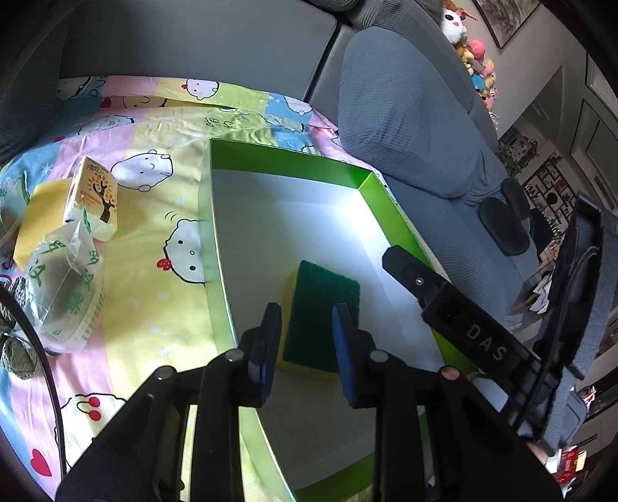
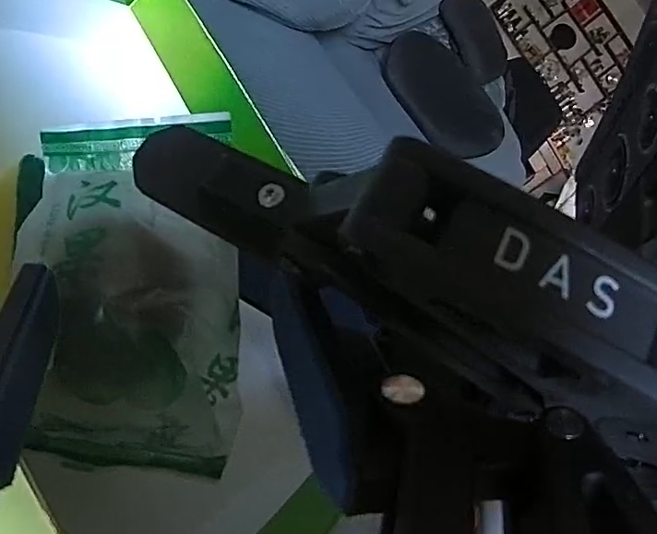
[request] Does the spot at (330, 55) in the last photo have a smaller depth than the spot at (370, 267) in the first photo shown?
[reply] No
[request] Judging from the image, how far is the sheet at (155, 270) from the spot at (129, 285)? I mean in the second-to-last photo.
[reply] Approximately 2.6 cm
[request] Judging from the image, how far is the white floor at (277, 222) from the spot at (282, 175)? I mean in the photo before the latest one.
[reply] Approximately 5.0 cm
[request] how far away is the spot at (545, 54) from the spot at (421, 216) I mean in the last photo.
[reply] Approximately 481.3 cm
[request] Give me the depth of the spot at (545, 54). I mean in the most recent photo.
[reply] Approximately 422.2 cm
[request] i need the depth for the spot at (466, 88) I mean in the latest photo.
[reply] Approximately 142.5 cm
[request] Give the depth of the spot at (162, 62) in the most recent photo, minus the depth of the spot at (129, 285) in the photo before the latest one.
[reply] 14.3 cm
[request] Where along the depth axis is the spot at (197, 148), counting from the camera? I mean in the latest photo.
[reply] Approximately 11.7 cm
